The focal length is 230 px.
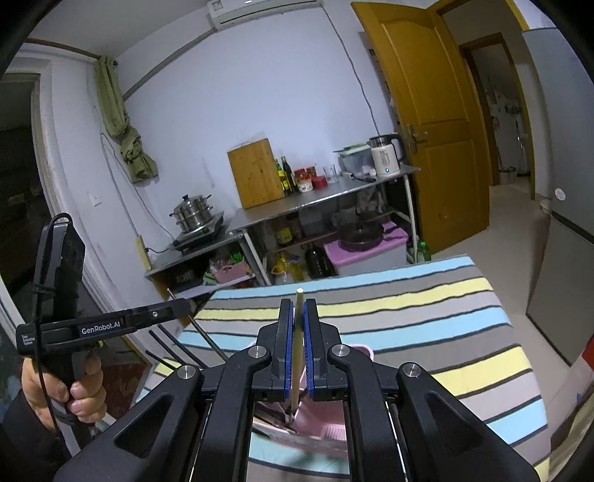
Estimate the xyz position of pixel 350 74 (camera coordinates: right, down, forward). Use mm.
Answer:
(407, -1285, 1287)

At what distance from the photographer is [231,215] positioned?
164.4 cm

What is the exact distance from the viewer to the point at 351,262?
4.419 feet

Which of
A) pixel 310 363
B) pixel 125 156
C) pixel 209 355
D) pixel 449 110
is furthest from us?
pixel 125 156

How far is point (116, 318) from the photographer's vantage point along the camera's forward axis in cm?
11.7

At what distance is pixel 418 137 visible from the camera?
1174 millimetres

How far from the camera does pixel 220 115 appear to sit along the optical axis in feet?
4.480

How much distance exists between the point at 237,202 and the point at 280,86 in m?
0.923

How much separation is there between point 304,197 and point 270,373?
1.325 m

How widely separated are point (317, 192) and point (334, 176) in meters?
0.268

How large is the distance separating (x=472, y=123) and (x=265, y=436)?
205.0 cm

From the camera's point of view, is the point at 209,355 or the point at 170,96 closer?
the point at 209,355

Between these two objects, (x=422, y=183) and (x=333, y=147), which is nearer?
(x=422, y=183)

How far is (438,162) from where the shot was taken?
1.252m

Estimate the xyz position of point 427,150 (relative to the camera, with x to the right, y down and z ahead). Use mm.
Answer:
(861, -643, 1216)

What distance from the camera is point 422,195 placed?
133.4cm

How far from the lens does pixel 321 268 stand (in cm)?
172.2

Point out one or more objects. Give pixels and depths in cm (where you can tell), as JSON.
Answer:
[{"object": "pink holder", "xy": [327, 426], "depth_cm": 24.1}, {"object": "pale wooden chopstick", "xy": [299, 296]}]
